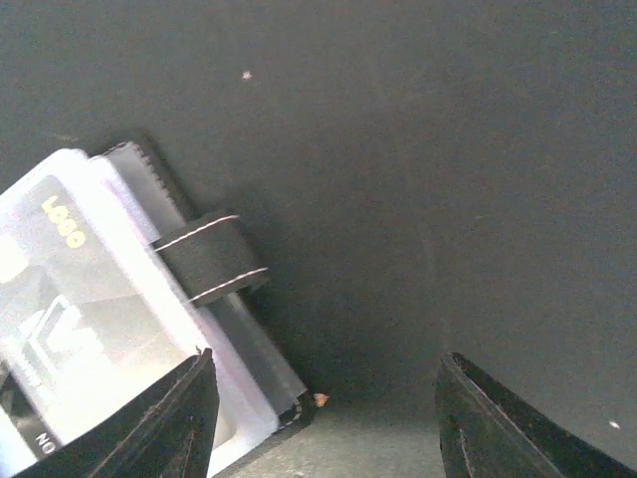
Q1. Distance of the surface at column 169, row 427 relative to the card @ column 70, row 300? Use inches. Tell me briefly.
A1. Straight line: 2.4 inches.

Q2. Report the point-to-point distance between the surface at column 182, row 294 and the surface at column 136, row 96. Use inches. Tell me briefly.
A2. Somewhere around 2.6 inches.

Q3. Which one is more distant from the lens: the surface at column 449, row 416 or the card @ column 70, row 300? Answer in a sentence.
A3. The card @ column 70, row 300 is further.

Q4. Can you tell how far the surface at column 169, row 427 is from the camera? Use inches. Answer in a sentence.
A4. The surface at column 169, row 427 sits about 2.7 inches away.

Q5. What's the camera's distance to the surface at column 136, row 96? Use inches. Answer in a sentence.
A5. Its depth is about 4.9 inches.

